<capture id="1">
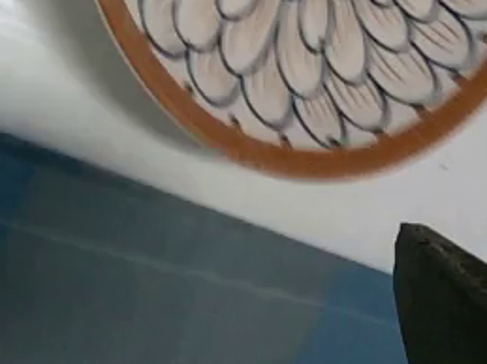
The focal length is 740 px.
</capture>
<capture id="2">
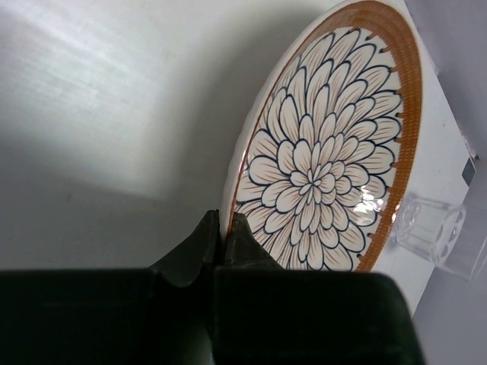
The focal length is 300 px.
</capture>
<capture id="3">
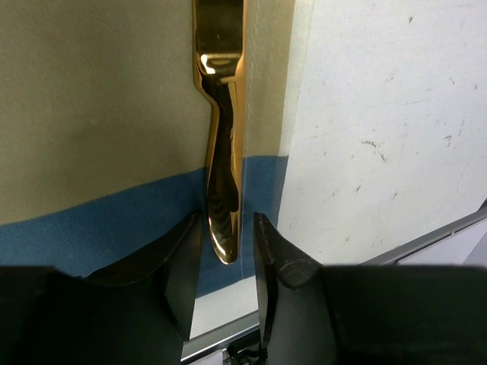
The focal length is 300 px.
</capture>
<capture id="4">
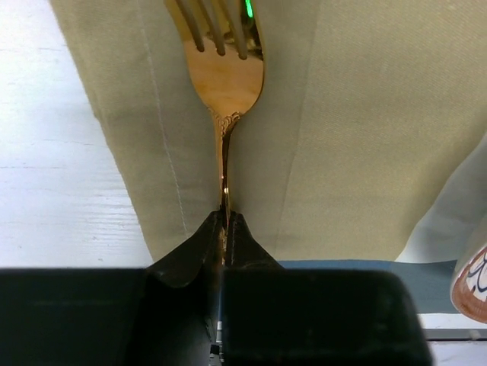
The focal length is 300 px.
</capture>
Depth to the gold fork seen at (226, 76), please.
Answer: The estimated depth of the gold fork seen at (226, 76) from the camera is 9.4 cm.
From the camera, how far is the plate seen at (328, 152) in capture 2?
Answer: The camera sees the plate seen at (328, 152) in capture 2 at a depth of 20.4 cm.
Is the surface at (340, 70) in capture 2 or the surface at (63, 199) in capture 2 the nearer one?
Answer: Measured from the camera, the closer of the surface at (340, 70) in capture 2 and the surface at (63, 199) in capture 2 is the surface at (63, 199) in capture 2.
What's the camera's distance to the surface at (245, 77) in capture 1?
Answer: The surface at (245, 77) in capture 1 sits 24.9 cm from the camera.
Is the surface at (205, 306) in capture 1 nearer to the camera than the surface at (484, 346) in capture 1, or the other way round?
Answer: Comparing the surface at (484, 346) in capture 1 with the surface at (205, 306) in capture 1, the nearer to the camera is the surface at (484, 346) in capture 1.
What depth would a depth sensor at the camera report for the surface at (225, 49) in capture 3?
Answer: Measured from the camera, the surface at (225, 49) in capture 3 is 10.2 cm away.
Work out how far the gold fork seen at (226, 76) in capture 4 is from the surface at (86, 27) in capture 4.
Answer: Going straight from the gold fork seen at (226, 76) in capture 4 to the surface at (86, 27) in capture 4 covers 4.3 cm.
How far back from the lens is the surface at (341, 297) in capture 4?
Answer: From where the picture was taken, the surface at (341, 297) in capture 4 is about 3.2 cm away.
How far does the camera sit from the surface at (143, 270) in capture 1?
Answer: The surface at (143, 270) in capture 1 sits 26.3 cm from the camera.
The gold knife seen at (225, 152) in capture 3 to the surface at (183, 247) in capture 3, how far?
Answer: Straight-line distance, the gold knife seen at (225, 152) in capture 3 to the surface at (183, 247) in capture 3: 4.2 cm.
